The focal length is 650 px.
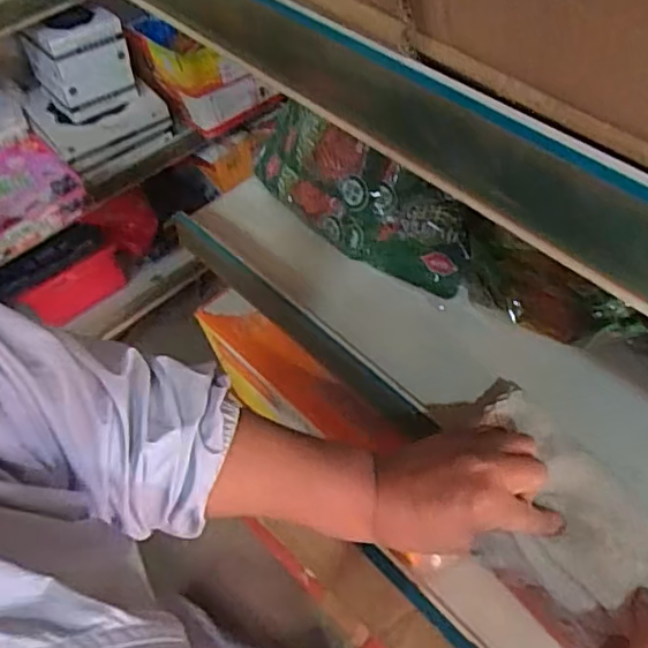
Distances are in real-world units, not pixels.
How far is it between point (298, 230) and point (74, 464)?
0.398m

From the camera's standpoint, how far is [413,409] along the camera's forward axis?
558mm

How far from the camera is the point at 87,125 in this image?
1405mm

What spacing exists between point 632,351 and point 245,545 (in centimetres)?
104.1

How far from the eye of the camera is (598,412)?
1.750 ft

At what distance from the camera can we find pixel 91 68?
130.0 centimetres

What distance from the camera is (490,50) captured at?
243 mm

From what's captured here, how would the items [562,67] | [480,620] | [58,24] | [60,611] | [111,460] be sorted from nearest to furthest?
[562,67]
[60,611]
[111,460]
[480,620]
[58,24]

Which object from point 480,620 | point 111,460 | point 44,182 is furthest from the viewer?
point 44,182

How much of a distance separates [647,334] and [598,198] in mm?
336

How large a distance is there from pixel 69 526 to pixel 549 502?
323 mm

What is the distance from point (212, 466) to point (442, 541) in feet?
0.512

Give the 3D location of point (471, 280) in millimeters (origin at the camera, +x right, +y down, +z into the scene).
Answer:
(142, -42, 605)

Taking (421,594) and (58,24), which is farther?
(58,24)

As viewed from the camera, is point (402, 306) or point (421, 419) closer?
point (421, 419)

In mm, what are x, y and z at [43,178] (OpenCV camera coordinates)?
(-576, -314, 1426)

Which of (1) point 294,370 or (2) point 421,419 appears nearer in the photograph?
(2) point 421,419

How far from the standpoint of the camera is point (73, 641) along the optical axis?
255 mm

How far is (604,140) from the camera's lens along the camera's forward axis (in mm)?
221

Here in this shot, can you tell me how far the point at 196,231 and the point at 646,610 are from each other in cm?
52.5

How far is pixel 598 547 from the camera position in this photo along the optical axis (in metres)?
0.449

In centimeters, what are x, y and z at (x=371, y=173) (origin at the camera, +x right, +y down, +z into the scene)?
(4.8, -14.7, 61.6)

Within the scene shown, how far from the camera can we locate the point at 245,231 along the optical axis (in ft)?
2.410
